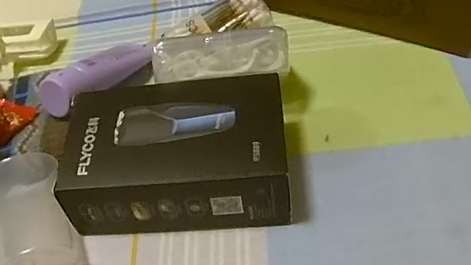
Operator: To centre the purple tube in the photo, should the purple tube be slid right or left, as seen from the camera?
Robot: Right.
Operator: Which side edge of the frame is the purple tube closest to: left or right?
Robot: Left.
